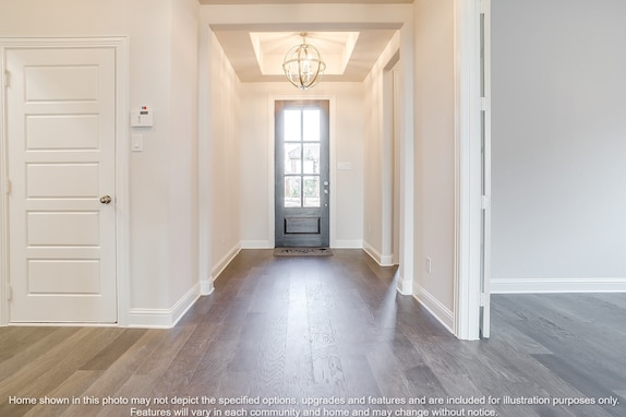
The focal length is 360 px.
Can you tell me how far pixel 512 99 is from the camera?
3.46 meters

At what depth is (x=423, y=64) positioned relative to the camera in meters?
3.10

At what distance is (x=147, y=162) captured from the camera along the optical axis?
103 inches

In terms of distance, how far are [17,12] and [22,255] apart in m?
1.78

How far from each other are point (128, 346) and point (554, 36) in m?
4.48

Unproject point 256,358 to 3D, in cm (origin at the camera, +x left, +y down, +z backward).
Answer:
(33, 87, -212)

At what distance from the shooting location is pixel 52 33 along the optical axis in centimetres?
260

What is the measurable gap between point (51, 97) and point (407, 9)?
10.2ft

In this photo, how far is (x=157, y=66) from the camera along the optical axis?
2.60 meters

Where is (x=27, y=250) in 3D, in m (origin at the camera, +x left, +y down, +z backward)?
(2.11, 0.31, -2.67)

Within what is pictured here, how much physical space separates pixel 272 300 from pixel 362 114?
12.2 feet

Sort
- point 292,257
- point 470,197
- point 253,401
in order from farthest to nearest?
point 292,257 > point 470,197 > point 253,401

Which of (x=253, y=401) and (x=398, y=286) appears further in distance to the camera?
(x=398, y=286)

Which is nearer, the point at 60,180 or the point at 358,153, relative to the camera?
the point at 60,180

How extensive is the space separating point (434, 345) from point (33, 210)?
2.99m

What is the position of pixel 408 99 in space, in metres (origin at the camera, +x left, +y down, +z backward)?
(-0.91, -1.04, -3.41)

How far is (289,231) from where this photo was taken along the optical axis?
5.91 m

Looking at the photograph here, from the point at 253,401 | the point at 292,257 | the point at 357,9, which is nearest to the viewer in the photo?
the point at 253,401

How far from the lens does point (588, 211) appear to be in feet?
11.5

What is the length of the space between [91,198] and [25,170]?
0.52m

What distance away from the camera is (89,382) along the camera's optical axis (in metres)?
1.88

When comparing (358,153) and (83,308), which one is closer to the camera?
(83,308)

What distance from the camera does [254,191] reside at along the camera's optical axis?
5873mm
